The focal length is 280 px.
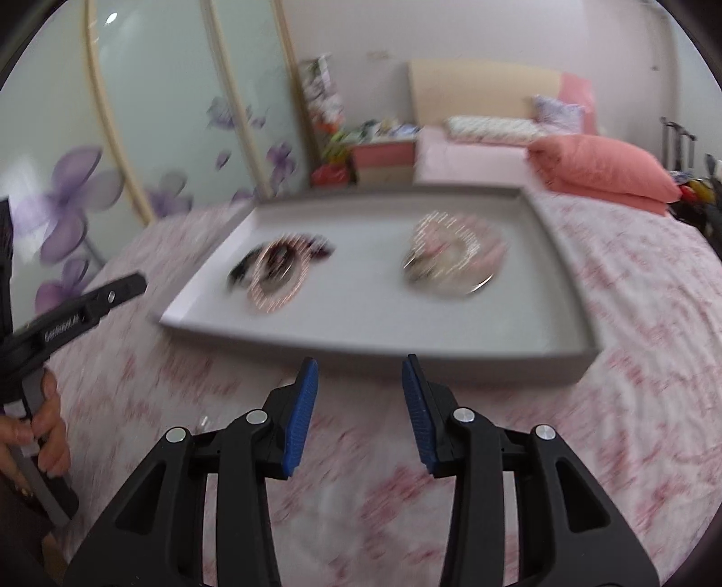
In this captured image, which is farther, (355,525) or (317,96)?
(317,96)

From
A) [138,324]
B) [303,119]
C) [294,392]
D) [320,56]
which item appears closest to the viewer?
[294,392]

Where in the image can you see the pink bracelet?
[275,280]

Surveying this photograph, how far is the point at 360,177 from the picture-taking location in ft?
6.25

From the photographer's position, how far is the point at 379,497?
0.11 meters

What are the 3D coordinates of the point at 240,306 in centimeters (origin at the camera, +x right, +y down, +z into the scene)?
(-10.5, 1.1, 22.7)

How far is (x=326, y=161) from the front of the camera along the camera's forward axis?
2.02 metres

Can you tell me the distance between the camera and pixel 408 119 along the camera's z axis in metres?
1.82

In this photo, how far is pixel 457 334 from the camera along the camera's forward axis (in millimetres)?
169

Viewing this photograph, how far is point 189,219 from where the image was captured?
1.466 ft

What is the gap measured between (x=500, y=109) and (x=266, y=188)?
1729mm

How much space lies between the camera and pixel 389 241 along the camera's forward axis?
10.08 inches

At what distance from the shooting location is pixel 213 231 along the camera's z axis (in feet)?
1.21

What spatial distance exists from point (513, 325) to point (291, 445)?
156 millimetres

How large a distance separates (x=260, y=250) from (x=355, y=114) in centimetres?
209.9

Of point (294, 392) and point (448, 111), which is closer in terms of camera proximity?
point (294, 392)

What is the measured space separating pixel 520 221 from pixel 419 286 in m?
0.14

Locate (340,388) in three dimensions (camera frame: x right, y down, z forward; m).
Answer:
(-0.012, 0.056, 0.157)
